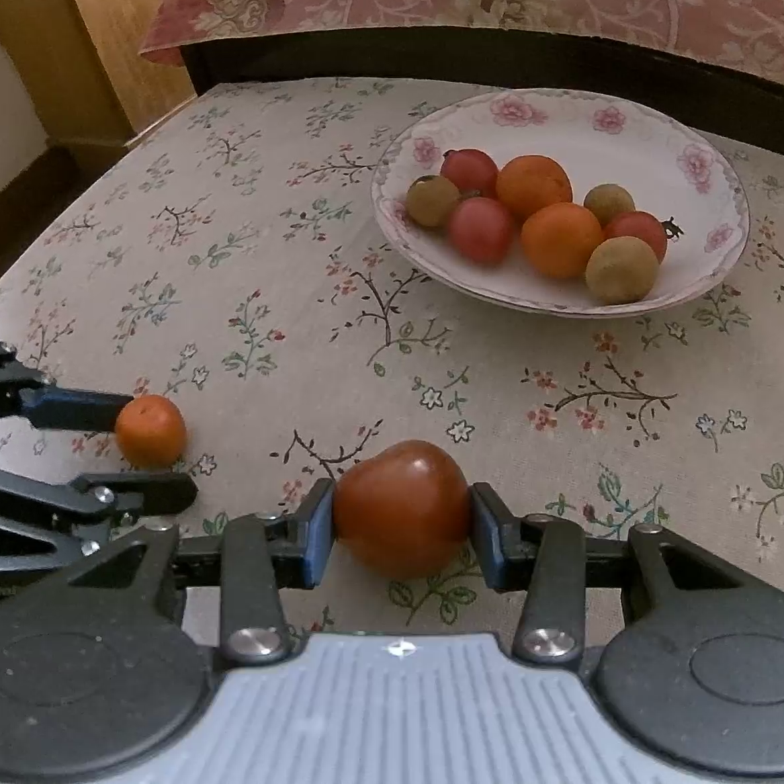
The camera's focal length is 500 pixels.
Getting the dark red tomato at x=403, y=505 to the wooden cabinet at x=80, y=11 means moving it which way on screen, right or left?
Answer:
left
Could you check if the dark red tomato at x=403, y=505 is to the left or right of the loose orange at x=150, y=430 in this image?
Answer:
right
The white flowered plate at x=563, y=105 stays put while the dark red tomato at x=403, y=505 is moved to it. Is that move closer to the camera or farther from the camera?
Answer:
farther
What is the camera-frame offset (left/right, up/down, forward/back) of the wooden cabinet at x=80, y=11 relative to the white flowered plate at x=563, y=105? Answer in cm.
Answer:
left 61.0; up 41.9; forward 25.1
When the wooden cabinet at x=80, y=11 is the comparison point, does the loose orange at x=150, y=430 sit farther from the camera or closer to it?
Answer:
closer
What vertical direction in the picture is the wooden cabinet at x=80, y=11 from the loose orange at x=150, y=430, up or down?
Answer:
up
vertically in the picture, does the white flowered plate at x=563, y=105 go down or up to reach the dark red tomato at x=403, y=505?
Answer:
down
